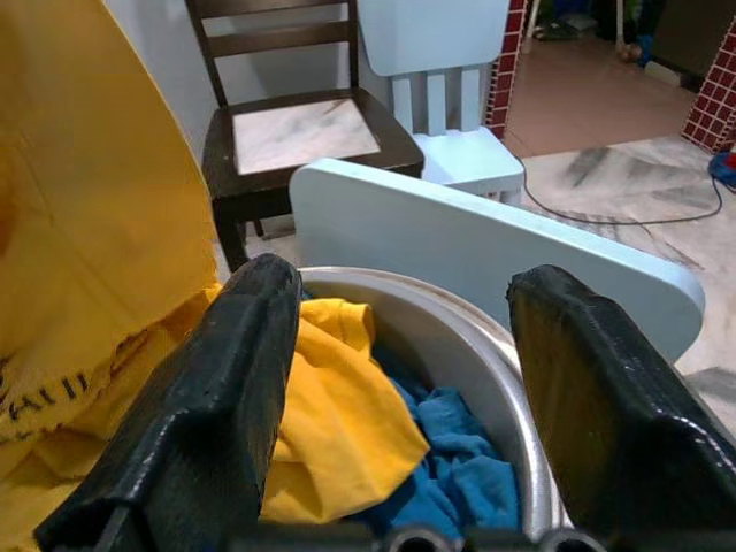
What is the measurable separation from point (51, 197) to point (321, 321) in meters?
0.23

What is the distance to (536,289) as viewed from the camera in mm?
90

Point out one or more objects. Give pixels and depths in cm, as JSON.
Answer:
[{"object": "basin", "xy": [460, 334], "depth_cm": 35.5}]

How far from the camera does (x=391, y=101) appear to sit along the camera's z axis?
3.851ft

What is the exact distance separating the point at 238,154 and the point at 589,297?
0.90m

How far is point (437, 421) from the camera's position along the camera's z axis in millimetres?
352

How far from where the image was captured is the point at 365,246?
1.497ft

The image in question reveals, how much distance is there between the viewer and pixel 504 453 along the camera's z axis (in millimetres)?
308

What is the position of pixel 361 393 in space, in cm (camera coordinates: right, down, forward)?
(-0.5, 8.2, 31.6)

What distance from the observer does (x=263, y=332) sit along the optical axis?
74mm

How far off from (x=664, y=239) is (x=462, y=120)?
647mm

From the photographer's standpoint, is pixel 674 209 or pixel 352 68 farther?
pixel 674 209

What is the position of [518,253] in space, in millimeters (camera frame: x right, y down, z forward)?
(117, -15, 367)

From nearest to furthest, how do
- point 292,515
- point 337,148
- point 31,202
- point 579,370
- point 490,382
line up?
1. point 579,370
2. point 31,202
3. point 292,515
4. point 490,382
5. point 337,148

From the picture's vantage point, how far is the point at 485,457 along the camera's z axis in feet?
1.01

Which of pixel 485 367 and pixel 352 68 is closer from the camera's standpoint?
pixel 485 367

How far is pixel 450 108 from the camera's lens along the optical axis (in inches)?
47.76

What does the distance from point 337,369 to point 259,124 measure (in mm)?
785
